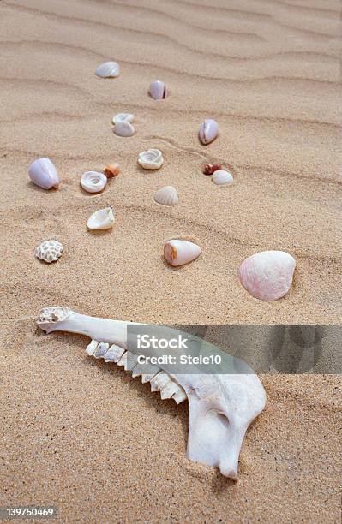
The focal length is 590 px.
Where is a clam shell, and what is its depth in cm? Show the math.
Position in the image: (267, 274)
Opposite edges: (241, 282), (295, 265)
Size in the image = √((295 − 241)² + (282 − 265)²) = 57 px
Physical size ≈ 4.2 cm
Depth = focal length × physical size / size in the image = 590 × 4.2 / 57 = 43.5 cm
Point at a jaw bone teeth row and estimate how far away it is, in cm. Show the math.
Position in the image: (138, 369)
Opposite edges: (90, 342), (186, 396)
Size in the image = √((186 − 90)² + (396 − 342)²) = 110 px
Physical size ≈ 7.2 cm
Depth = focal length × physical size / size in the image = 590 × 7.2 / 110 = 38.6 cm
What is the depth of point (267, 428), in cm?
37.0
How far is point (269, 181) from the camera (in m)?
0.53
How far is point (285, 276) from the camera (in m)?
0.44
